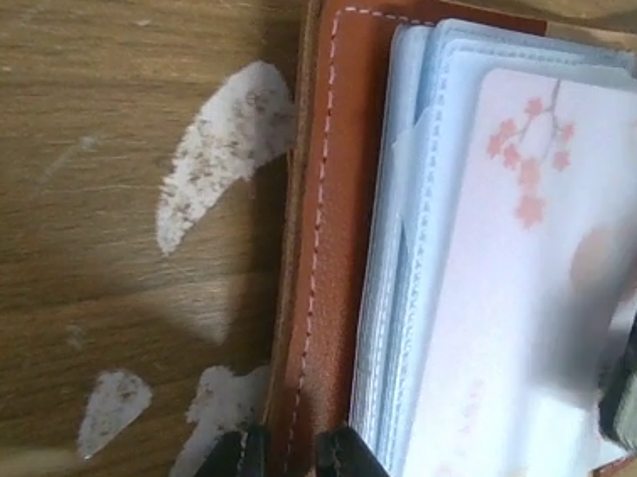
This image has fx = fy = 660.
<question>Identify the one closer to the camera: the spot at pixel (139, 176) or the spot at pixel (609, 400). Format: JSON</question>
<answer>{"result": "spot at pixel (139, 176)"}</answer>
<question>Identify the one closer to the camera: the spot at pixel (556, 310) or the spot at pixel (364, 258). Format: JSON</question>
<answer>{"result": "spot at pixel (364, 258)"}</answer>
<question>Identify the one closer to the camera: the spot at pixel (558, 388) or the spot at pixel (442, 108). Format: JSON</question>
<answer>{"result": "spot at pixel (442, 108)"}</answer>
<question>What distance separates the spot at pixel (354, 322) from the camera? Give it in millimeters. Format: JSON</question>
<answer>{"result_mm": 97}</answer>
